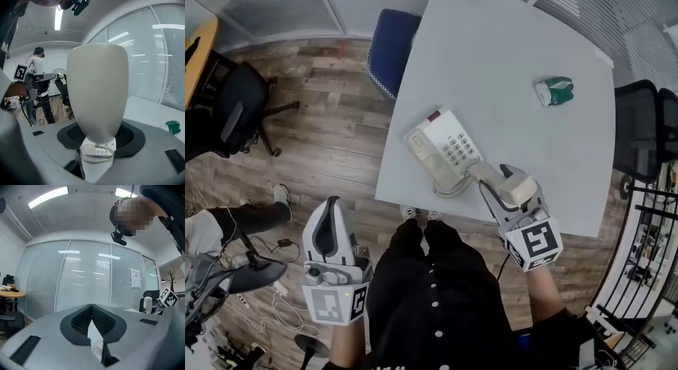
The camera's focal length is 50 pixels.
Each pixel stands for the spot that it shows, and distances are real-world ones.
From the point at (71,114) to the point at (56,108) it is 0.80 m.
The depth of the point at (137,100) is 0.61 m.
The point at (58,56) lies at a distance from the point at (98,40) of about 2.72 m.
